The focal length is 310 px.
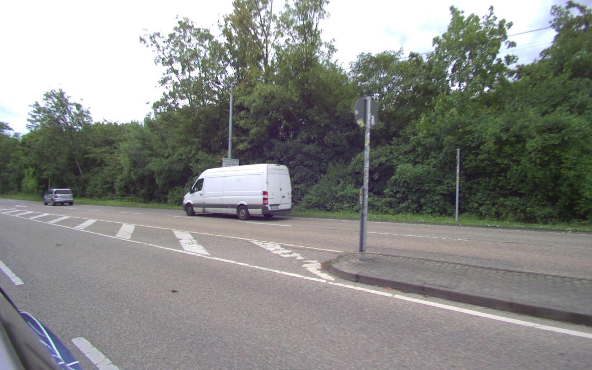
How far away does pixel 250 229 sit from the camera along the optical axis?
36.8ft

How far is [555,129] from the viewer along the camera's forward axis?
1009 cm

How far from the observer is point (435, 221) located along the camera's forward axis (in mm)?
11974

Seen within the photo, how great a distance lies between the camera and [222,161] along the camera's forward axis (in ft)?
66.9

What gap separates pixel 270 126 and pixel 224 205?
285 inches

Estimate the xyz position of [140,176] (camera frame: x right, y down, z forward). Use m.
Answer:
(-13.12, -0.66, 26.75)

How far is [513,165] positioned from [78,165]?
4606 cm

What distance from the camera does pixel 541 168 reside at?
10699 millimetres

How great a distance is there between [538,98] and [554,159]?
3.41 meters

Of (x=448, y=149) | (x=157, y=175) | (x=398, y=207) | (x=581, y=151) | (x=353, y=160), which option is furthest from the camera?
(x=157, y=175)

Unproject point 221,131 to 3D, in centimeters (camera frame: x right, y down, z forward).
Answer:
(-543, -394, 2383)

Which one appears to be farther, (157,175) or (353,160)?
(157,175)

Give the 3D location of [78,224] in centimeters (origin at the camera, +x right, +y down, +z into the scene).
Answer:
(-960, 180, 1388)

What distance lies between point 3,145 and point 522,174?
83.8m

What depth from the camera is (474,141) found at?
1201cm

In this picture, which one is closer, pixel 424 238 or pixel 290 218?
pixel 424 238

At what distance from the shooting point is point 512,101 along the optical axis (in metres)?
11.9

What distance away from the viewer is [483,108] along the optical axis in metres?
13.4

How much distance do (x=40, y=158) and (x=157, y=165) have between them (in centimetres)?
2501

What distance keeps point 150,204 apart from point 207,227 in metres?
20.1

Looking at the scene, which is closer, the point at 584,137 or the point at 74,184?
the point at 584,137

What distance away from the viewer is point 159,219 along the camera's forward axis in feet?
51.7

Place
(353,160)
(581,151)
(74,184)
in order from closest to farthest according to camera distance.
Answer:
(581,151) < (353,160) < (74,184)
